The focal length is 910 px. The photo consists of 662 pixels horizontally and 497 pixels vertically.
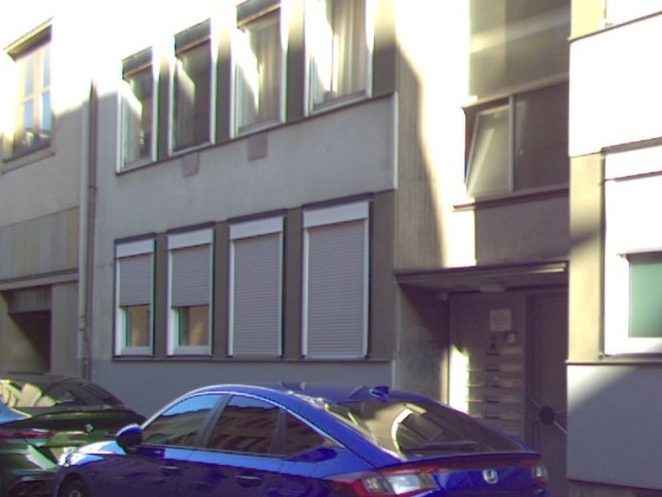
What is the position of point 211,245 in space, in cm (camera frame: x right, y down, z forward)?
(-145, -1, 1236)

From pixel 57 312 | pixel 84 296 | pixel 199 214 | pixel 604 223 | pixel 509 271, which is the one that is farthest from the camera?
pixel 57 312

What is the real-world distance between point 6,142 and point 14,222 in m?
1.61

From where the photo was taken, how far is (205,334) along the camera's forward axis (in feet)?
39.8

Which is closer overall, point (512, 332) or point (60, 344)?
point (512, 332)

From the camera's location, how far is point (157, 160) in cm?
1364

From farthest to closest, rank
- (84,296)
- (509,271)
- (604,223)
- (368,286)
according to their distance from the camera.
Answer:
(84,296) > (368,286) > (509,271) > (604,223)

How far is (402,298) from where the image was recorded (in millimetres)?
9363

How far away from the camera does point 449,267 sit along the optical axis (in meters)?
9.75

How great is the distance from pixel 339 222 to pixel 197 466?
4.57 m

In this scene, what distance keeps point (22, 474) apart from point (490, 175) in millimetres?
5584

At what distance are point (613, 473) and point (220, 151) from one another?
7.08 meters

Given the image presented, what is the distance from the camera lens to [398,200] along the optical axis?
9473 millimetres

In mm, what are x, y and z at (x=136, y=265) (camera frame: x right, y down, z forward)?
(-2671, 273, 13966)

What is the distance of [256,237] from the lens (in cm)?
1147

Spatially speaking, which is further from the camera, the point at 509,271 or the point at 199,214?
the point at 199,214

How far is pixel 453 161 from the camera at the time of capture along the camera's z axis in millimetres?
9896

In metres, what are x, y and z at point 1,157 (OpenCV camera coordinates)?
(-5.88, -1.55, 18.76)

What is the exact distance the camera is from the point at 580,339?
8.37 meters

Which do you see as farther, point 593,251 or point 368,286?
point 368,286

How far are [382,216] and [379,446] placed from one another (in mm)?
4776

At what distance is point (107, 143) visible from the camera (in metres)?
15.0

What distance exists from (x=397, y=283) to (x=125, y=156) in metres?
6.70
